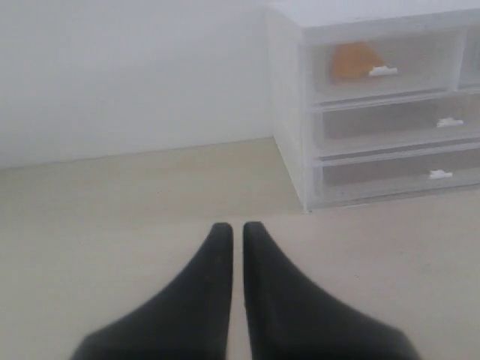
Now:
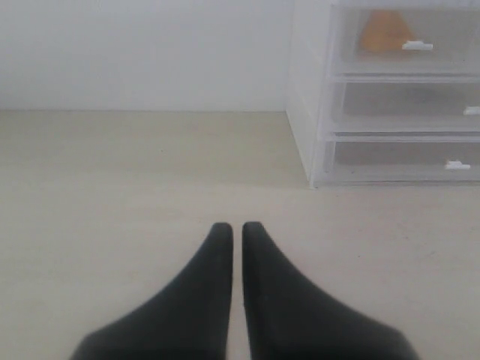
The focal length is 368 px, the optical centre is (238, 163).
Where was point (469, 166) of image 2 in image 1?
[451, 174]
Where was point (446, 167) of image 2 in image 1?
[430, 177]
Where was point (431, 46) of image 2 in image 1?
[395, 69]
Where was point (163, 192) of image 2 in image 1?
[163, 234]
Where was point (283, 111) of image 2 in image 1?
[271, 136]
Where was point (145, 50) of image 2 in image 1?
[132, 96]
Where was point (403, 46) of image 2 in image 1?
[370, 73]
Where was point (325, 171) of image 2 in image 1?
[316, 194]
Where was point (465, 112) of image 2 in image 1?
[438, 125]
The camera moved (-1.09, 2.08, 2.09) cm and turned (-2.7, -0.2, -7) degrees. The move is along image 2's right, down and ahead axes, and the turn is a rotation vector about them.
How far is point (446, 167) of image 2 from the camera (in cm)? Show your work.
Match in image 1: (430, 177)
Lens distortion: small
With the camera's turn undone = (430, 177) rotated by (2.7, 0.2, 7) degrees = (429, 183)
Parallax in x = 429 - 446 = -17 px
Pixels from centre = 429 - 238 = 191 px
Depth = (focal length * move right - pixels from centre * move ahead) / parallax = (368 * (-1.09) - 191 * 2.09) / (-17) = (-401.12 - 399.19) / (-17) = -800.31 / (-17) = 47.1 cm
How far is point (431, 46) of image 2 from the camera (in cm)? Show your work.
Match in image 1: (395, 69)
Lens distortion: small
With the camera's turn undone = (395, 69) rotated by (2.7, 0.2, 7) degrees = (410, 70)
Parallax in y = 70 - 46 = 24 px
Pixels from centre = 70 - 163 = -93 px
Depth = (focal length * move down - pixels from centre * move ahead) / parallax = (368 * 2.08 - (-93) * 2.09) / 24 = (765.44 - (-194.37)) / 24 = 959.81 / 24 = 40.0 cm
